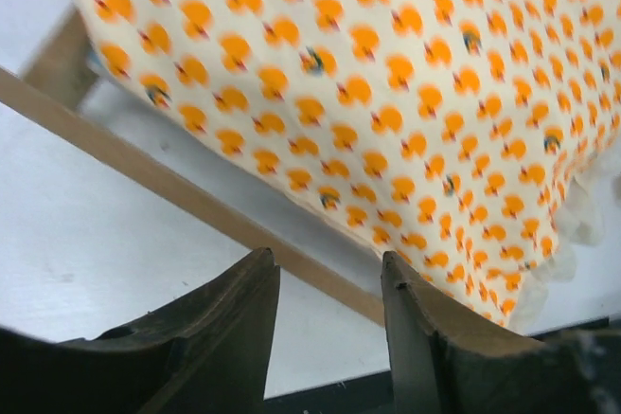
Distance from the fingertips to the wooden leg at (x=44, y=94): 15.3 cm.
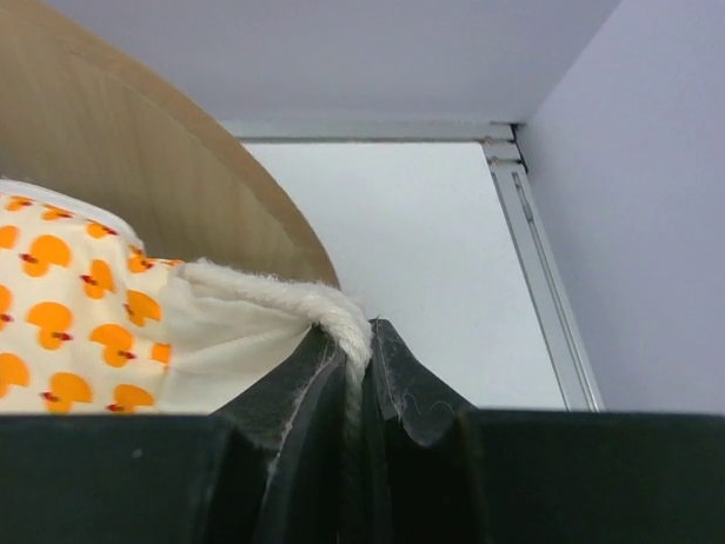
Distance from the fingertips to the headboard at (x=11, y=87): 23.0 cm.
